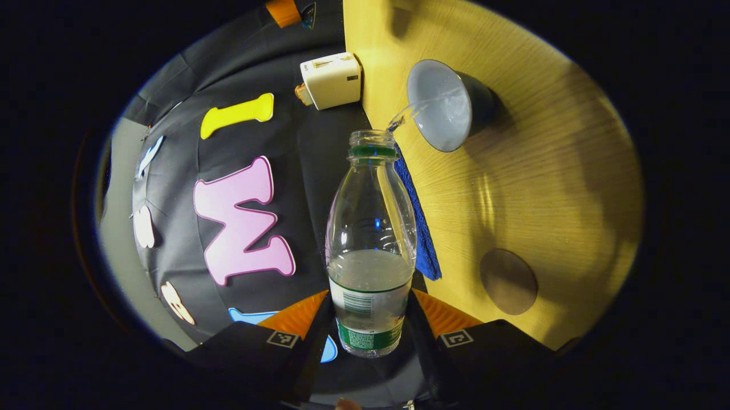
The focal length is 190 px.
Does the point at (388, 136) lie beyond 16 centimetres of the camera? No
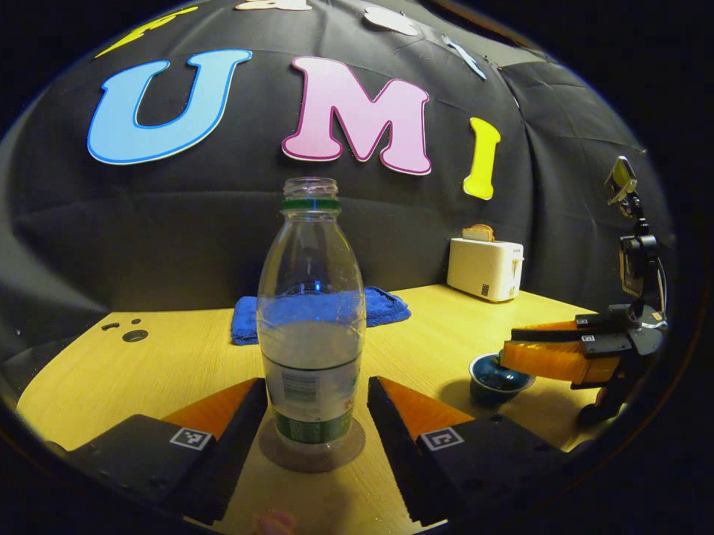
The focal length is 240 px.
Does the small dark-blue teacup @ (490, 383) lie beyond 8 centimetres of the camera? Yes
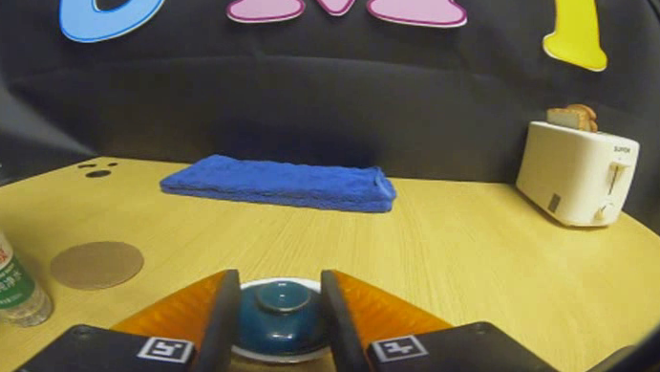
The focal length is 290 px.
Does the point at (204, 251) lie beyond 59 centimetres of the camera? No
